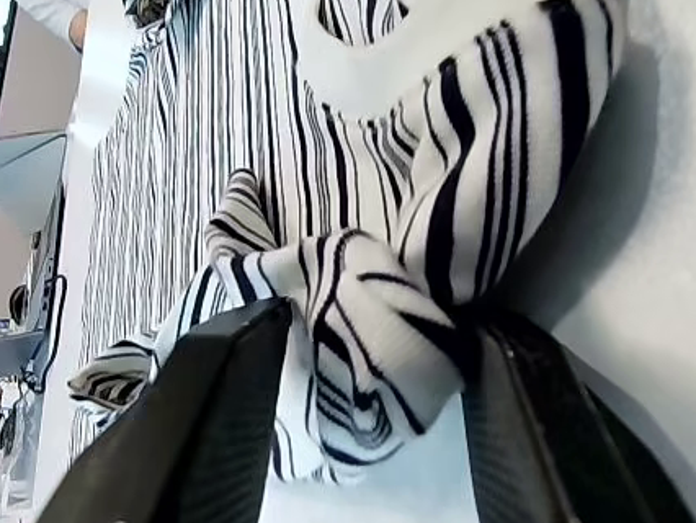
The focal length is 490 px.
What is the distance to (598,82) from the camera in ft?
0.234

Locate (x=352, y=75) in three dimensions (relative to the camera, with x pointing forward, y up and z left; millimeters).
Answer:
(134, 49, -1)

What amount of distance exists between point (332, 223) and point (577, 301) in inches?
2.73

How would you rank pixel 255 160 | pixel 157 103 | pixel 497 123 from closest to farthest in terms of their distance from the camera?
pixel 497 123 → pixel 255 160 → pixel 157 103

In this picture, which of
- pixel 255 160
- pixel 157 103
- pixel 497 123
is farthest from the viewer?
pixel 157 103

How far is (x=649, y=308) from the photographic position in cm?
7.4

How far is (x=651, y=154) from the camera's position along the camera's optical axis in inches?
3.08

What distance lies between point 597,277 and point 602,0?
4.2 centimetres

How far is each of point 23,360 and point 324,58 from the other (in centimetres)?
75.2

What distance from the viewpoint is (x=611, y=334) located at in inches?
3.05

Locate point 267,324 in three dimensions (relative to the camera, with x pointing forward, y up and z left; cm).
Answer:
(8.3, -1.1, 1.3)

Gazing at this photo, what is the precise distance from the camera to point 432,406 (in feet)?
0.257

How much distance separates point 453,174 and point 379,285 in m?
0.021

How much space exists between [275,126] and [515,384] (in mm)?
140

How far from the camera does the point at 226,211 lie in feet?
0.535

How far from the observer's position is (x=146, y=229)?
1.026 feet

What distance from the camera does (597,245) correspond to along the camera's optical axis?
8.2 cm

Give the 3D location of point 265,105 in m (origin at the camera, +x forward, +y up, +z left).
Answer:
(0.189, 0.057, 0.030)

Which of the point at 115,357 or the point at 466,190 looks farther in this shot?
the point at 115,357

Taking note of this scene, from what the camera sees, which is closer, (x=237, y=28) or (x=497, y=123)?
(x=497, y=123)

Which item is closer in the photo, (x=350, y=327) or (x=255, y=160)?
(x=350, y=327)

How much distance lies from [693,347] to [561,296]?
2.1 centimetres

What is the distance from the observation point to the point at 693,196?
2.88 inches
